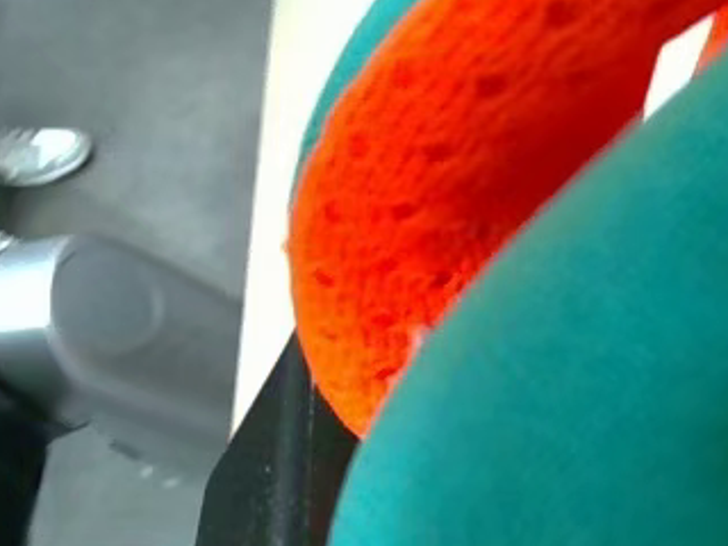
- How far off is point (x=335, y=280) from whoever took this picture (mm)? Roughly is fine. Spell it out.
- Sixty-two millimetres.
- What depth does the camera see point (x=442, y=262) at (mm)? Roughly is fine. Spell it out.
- Sixty-one millimetres.
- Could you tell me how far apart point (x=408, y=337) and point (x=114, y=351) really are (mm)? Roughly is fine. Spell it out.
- Three hundred twenty-three millimetres.
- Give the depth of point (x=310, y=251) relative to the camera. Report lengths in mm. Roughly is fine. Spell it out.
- Sixty-one millimetres.
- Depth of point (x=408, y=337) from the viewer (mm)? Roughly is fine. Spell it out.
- Sixty-three millimetres.
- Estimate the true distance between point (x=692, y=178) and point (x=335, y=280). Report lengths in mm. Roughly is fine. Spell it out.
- Twenty-four millimetres.
